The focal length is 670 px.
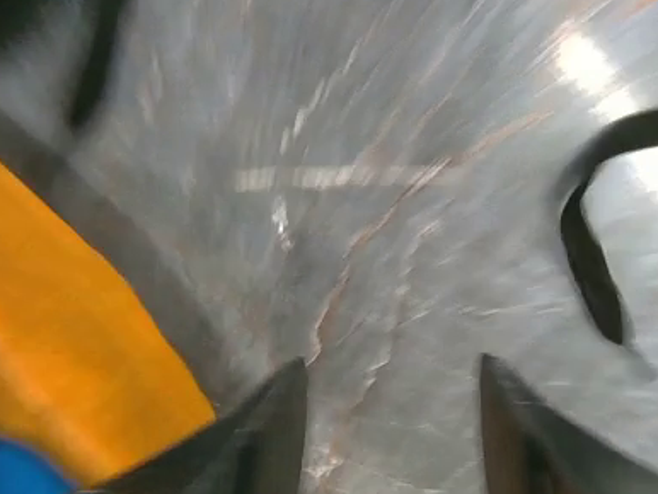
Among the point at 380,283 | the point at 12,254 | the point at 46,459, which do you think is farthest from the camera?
the point at 380,283

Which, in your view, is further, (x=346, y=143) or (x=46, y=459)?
(x=346, y=143)

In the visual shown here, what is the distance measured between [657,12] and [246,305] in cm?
15.8

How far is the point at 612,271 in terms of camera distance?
0.698 ft

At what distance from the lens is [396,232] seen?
0.215 meters

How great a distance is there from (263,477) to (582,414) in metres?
0.160

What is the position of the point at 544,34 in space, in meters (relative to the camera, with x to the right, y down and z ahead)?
(0.065, -0.064, 0.200)

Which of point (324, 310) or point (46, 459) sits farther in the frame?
point (324, 310)

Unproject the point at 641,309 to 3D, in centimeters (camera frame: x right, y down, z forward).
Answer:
(10.5, 2.1, 21.5)

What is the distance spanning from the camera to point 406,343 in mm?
222

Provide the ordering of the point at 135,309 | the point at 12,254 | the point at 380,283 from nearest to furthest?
1. the point at 12,254
2. the point at 135,309
3. the point at 380,283

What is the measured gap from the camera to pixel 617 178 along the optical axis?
0.207 m

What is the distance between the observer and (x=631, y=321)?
21.6 centimetres

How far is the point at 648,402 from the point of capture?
0.221 meters

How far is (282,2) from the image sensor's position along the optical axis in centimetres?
20.4

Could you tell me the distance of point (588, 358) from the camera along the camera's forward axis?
21.9 cm

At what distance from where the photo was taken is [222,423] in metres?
0.106

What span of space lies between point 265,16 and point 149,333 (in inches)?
3.89

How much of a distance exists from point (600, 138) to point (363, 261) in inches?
3.33

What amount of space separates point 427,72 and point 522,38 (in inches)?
1.20

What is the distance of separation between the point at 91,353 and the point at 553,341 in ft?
0.469

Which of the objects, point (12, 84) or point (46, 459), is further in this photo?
point (12, 84)

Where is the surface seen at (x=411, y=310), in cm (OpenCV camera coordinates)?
(2.8, 2.1, 22.0)
